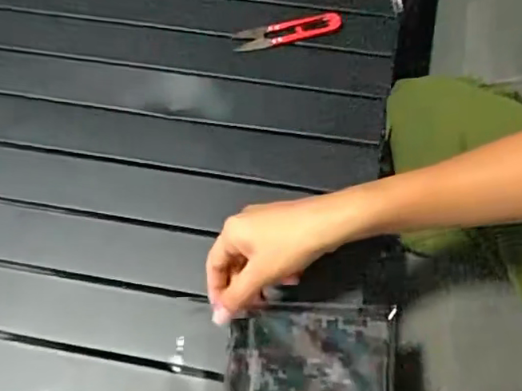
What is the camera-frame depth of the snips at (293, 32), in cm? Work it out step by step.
Edges: (236, 46), (342, 23)
Actual size across the line of sight ≈ 11.9 cm
Apparent size = √((342 - 236)² + (46 - 23)²) = 108 px
Focal length ≈ 570 px
Distance from the camera = focal length · actual size / apparent size = 570 · 11.9 / 108 = 62.8 cm
